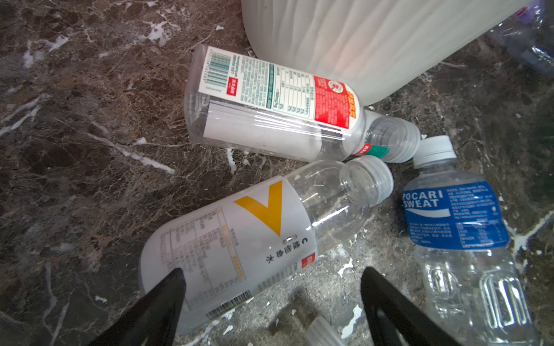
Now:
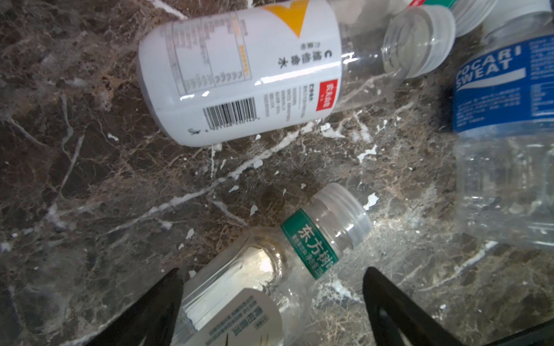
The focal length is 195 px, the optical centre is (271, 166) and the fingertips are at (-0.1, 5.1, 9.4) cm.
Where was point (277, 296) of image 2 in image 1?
out of view
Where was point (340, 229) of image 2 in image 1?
out of view
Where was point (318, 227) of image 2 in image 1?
out of view
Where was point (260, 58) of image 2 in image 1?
[251, 262]
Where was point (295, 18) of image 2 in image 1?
[274, 218]
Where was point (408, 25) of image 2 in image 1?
[353, 176]
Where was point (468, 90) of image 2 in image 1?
[414, 214]
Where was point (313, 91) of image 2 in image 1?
[297, 266]
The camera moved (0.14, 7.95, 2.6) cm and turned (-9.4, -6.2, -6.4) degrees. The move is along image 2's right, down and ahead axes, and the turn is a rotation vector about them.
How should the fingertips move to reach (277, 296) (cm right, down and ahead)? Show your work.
In image 1: out of view, so can't triangulate
Estimated depth ≈ 15.9 cm
Right of the camera ≈ 0.5 cm
Down from the camera ≈ 9.9 cm
Offset = (right, down, depth) - fingertips = (0.5, 9.9, 15.9) - (-0.1, 5.1, 9.4) = (0.6, 4.8, 6.5) cm
Between the fingers? no
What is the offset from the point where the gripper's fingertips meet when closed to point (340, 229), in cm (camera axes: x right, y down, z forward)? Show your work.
In image 1: out of view, so can't triangulate
Estimated depth ≈ 11.9 cm
Right of the camera ≈ 4.2 cm
Down from the camera ≈ 3.6 cm
Offset = (right, down, depth) - fingertips = (4.2, 3.6, 11.9) - (-0.1, 5.1, 9.4) = (4.3, -1.5, 2.5) cm
Between the fingers? no
